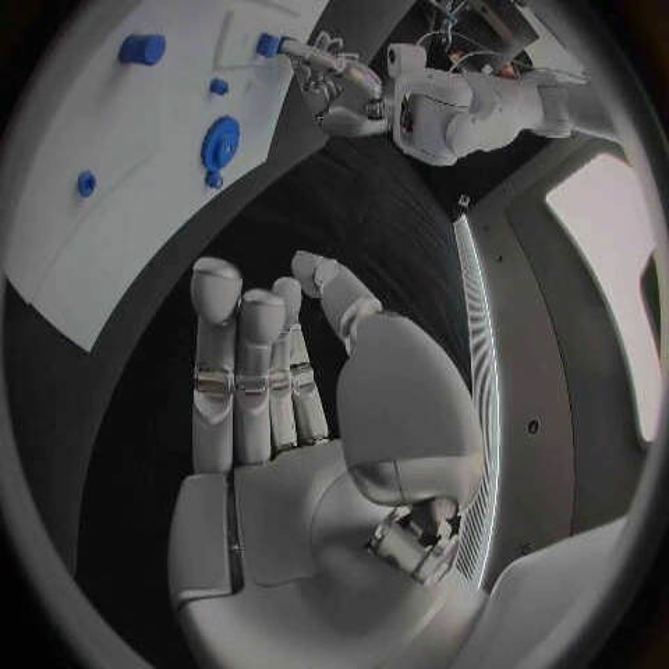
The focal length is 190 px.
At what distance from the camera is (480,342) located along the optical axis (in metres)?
1.819

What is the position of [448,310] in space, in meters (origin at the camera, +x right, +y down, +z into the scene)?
(1.163, -0.179, 1.647)

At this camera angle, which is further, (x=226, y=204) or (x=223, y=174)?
(x=226, y=204)

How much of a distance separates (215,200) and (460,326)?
2192 millimetres

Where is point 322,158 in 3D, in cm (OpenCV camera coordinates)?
(-6.2, -115.5, 130.9)

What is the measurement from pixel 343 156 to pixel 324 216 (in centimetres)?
81.9

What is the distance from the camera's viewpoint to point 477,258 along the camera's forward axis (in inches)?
87.61

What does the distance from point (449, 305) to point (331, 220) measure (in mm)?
1384

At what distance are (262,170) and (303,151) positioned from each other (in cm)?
18.5

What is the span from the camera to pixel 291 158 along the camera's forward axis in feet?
1.380

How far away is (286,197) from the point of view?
1023mm

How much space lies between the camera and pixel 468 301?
7.016ft

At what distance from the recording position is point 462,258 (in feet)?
8.112

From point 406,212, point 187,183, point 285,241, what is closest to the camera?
point 187,183

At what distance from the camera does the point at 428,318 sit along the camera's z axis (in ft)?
4.536

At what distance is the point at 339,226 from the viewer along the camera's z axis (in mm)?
1158

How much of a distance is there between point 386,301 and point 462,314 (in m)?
1.386

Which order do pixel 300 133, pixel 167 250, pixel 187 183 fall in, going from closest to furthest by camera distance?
1. pixel 187 183
2. pixel 167 250
3. pixel 300 133

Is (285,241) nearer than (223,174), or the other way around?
(223,174)

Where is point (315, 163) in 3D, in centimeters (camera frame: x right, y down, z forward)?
(-11.2, -105.1, 124.3)

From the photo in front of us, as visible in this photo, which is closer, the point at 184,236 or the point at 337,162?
the point at 184,236

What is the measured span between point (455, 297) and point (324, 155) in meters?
1.801

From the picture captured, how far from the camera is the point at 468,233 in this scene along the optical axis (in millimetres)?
2472
